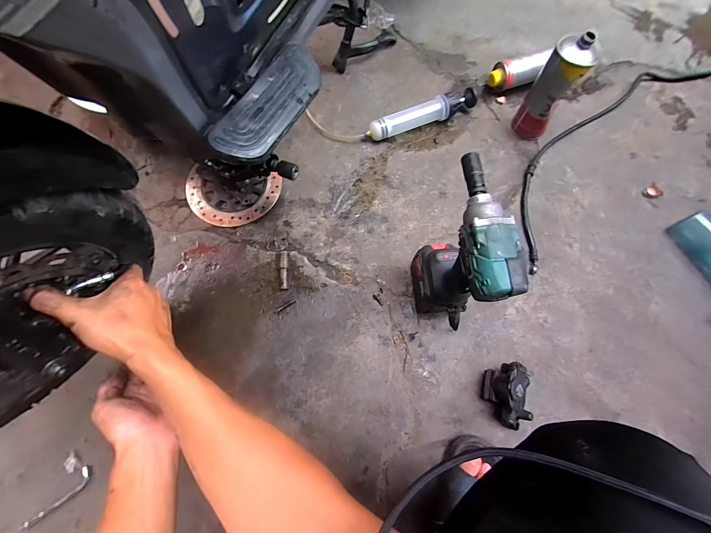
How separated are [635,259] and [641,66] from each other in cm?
52.9

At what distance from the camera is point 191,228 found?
0.649 m

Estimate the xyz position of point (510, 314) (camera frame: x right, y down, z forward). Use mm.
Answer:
(308, 95, 594)

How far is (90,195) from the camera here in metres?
0.328

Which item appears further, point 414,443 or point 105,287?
point 414,443

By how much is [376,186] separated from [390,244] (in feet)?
0.490

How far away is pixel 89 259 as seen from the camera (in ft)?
1.169

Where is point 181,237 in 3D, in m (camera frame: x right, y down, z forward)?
(-0.374, -0.063, 0.643)

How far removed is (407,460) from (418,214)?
479 millimetres

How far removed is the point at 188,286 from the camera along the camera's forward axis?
611 millimetres

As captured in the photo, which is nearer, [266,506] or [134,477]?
[266,506]

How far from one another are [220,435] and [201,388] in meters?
0.050

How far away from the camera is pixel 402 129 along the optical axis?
27.90 inches

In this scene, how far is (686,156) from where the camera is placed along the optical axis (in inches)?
26.96

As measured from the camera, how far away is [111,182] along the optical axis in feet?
1.080

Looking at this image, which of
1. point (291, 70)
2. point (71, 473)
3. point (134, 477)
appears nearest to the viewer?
point (134, 477)

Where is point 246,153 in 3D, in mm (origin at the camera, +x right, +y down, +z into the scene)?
(-131, -136, 360)

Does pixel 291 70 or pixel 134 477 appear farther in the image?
pixel 291 70

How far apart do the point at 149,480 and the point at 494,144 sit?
84.7 cm

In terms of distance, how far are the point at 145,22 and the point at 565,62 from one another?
66.0 centimetres

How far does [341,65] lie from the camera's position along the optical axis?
75.2cm

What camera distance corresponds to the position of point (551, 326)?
58.1cm

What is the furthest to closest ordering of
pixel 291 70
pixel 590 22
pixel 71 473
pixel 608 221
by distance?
pixel 590 22 > pixel 608 221 > pixel 71 473 > pixel 291 70
